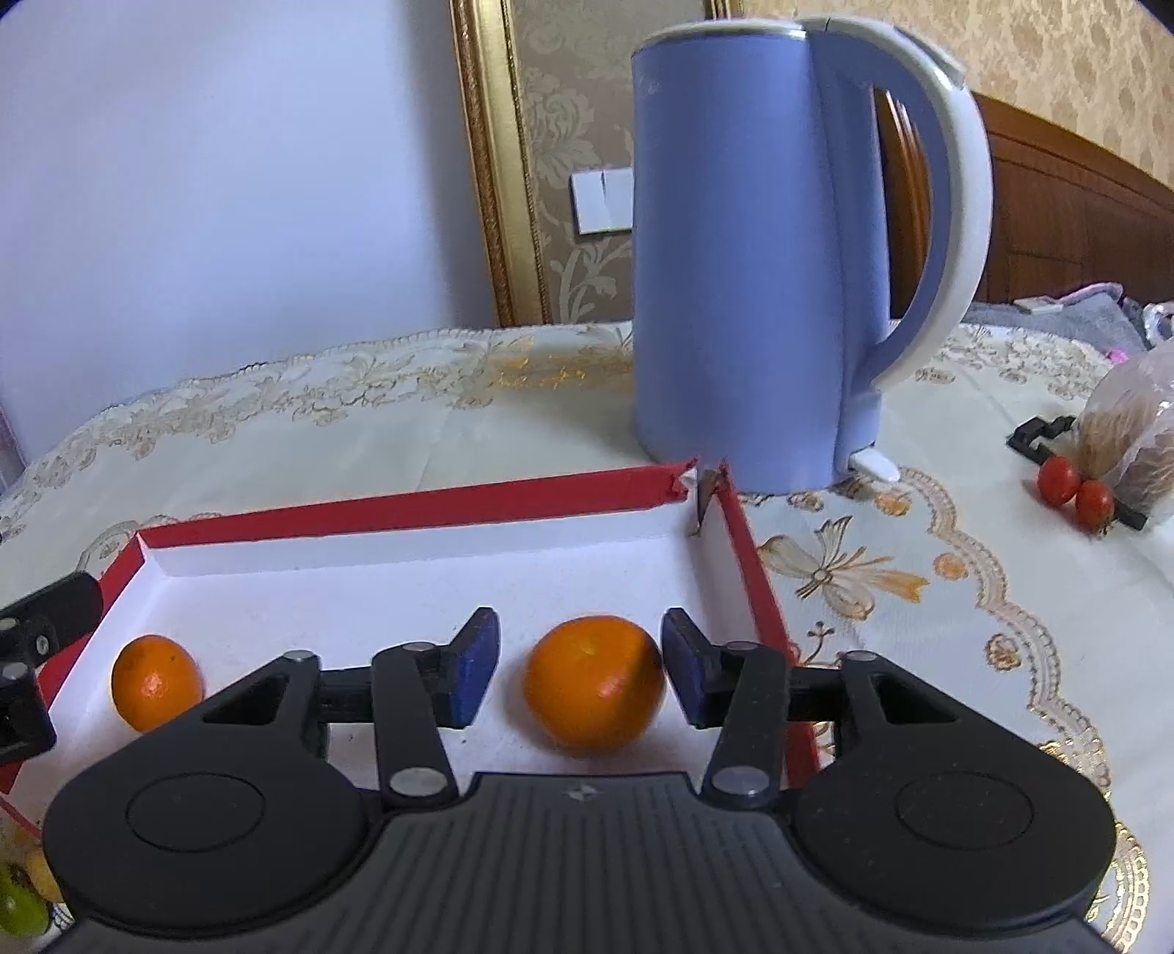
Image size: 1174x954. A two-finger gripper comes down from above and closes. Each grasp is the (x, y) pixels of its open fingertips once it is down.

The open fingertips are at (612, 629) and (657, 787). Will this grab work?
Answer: Yes

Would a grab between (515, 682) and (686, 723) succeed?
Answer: Yes

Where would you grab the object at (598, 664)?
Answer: [[500, 721], [685, 691]]

